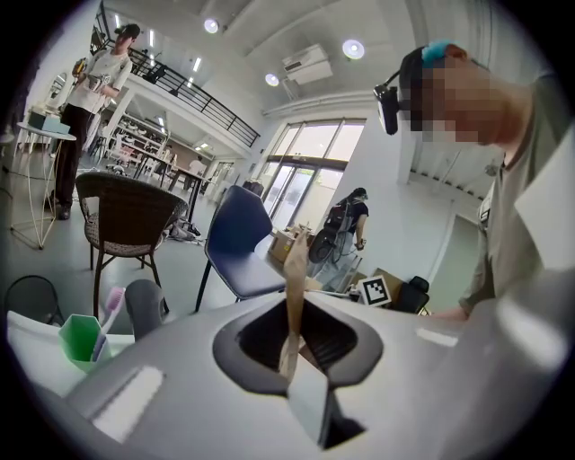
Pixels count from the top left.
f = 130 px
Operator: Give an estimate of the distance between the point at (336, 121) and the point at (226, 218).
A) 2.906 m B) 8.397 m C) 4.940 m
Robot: C
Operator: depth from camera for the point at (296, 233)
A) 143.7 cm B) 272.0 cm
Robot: B
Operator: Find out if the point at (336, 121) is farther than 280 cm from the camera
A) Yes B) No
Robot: A
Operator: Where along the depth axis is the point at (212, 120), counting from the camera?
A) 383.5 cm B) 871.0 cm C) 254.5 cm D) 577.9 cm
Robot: A
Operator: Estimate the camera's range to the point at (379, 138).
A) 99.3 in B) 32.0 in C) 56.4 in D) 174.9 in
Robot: A
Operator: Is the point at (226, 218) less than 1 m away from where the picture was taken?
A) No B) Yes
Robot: B
